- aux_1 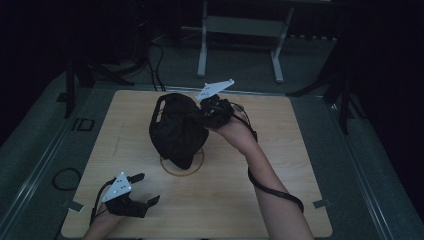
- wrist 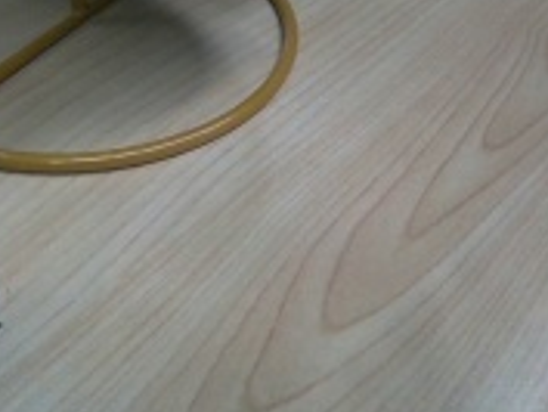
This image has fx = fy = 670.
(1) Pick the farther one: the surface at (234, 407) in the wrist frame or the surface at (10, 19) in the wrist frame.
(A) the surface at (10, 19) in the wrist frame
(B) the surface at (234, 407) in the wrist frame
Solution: (A)
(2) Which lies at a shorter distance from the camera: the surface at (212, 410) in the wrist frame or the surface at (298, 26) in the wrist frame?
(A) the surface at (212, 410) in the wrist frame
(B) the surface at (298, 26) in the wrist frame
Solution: (A)
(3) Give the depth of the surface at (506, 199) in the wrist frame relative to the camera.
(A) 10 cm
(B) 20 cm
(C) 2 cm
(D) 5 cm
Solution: (B)
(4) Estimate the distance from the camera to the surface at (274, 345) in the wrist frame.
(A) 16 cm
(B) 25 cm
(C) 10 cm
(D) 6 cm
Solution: (A)
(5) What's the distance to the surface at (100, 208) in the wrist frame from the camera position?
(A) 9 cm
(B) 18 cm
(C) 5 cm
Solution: (B)
